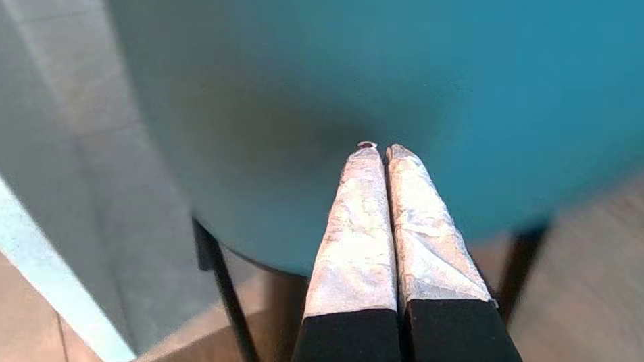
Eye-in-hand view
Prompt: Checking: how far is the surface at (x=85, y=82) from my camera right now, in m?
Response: 1.240

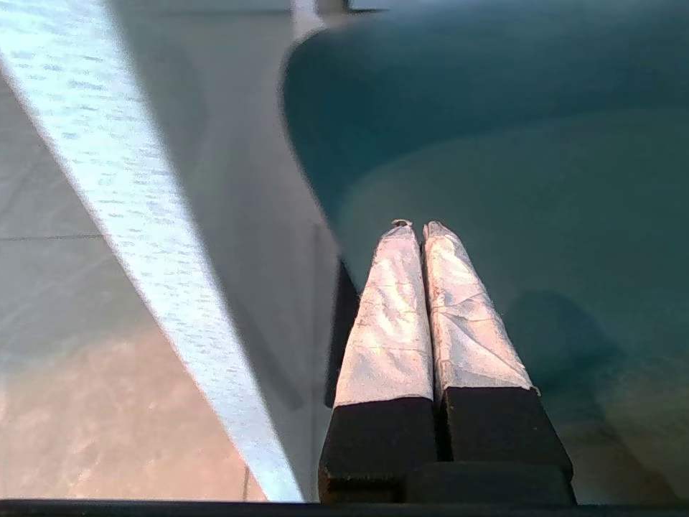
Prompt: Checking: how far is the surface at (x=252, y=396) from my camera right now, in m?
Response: 0.345

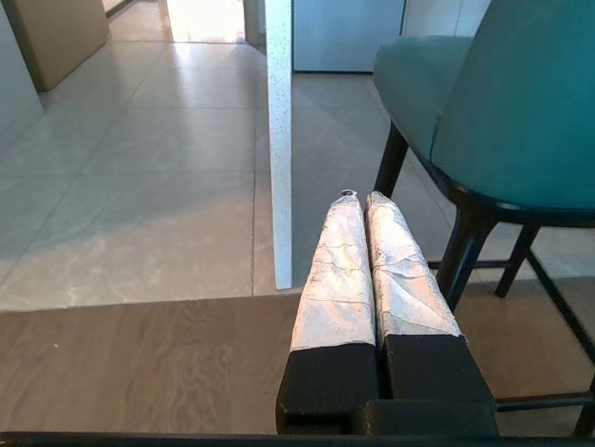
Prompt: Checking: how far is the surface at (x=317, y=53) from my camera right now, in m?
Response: 2.345

